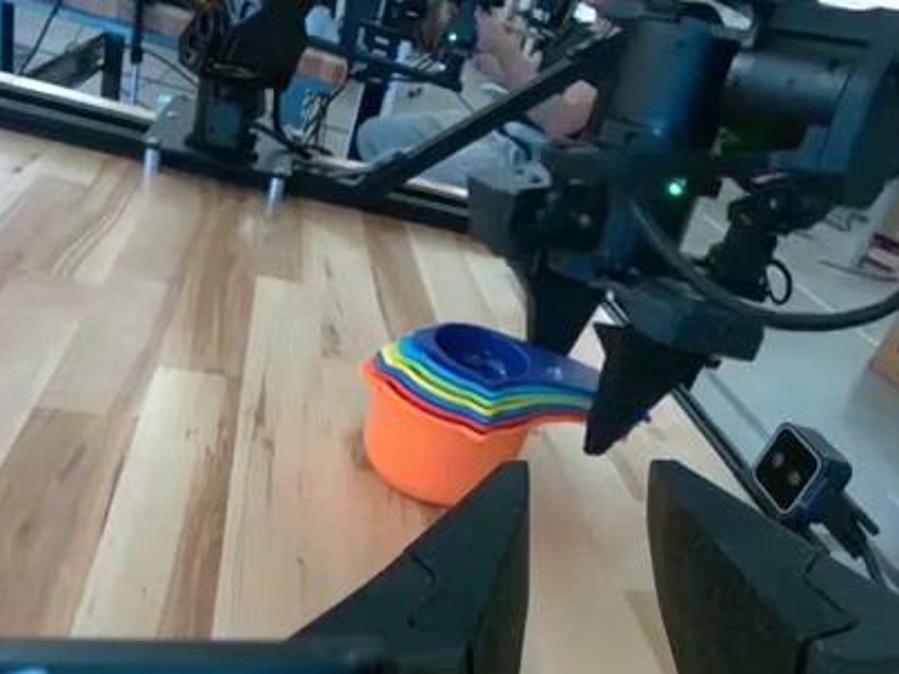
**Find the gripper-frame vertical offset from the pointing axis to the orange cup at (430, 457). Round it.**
For the arm to point straight at the orange cup at (430, 457), its up/down shift in the tool frame is 10 centimeters down.

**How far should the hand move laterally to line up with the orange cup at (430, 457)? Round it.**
The sideways correction needed to align the end effector with the orange cup at (430, 457) is 6 centimeters to the left.

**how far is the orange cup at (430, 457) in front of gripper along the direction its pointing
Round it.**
Along where the gripper points, the separation between its tips and the orange cup at (430, 457) is 21 centimeters.

